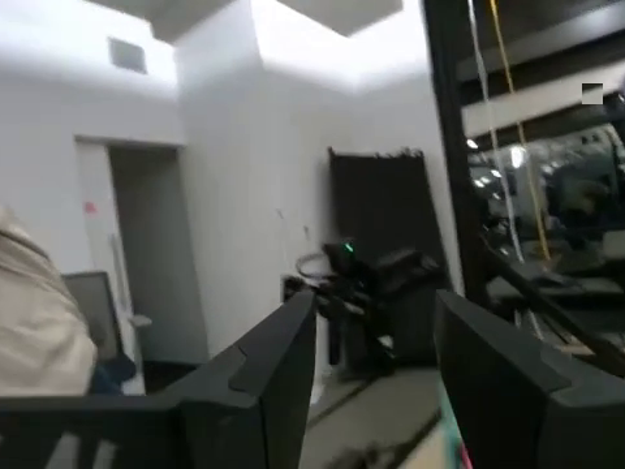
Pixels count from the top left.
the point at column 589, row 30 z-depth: 113.6 inches
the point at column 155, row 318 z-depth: 171.4 inches
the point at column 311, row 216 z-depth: 140.8 inches
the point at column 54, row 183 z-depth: 124.2 inches
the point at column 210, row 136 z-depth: 148.0 inches
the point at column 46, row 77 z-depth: 124.5 inches
